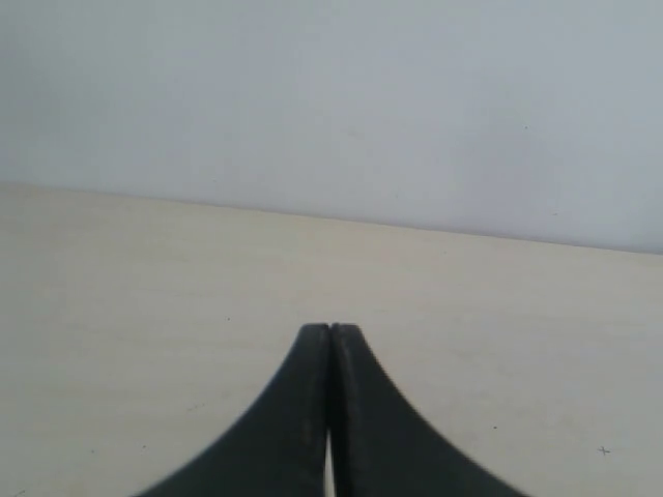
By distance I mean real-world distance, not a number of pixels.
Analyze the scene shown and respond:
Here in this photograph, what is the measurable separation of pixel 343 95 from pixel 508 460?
17.25 inches

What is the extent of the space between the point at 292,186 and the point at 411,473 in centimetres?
63.6

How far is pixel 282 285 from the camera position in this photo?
1.767 feet

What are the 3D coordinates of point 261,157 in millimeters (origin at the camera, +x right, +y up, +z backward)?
(-89, 88, -665)

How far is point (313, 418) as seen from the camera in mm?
78

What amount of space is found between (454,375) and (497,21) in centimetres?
42.1

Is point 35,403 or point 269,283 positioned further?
point 269,283

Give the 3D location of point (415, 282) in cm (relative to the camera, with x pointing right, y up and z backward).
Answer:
(10.0, -6.6, -59.3)

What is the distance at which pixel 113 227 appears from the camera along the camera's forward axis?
0.586 meters

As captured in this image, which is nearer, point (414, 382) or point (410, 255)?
point (414, 382)

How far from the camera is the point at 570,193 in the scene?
2.463 feet

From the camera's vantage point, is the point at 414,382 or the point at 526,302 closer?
the point at 414,382

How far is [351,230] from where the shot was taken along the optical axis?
0.689 m

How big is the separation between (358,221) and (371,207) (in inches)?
1.07

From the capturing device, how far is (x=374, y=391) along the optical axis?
0.281 feet

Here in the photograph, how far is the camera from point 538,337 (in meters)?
0.535

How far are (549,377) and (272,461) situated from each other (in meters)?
0.479

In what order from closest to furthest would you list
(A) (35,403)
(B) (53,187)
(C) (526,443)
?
(A) (35,403)
(C) (526,443)
(B) (53,187)

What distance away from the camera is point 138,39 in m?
0.578

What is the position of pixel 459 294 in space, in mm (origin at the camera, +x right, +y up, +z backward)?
(149, -79, -587)

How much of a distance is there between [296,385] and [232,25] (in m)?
0.566

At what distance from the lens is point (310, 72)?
2.031 ft

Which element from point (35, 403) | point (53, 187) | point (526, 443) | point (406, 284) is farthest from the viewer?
point (53, 187)
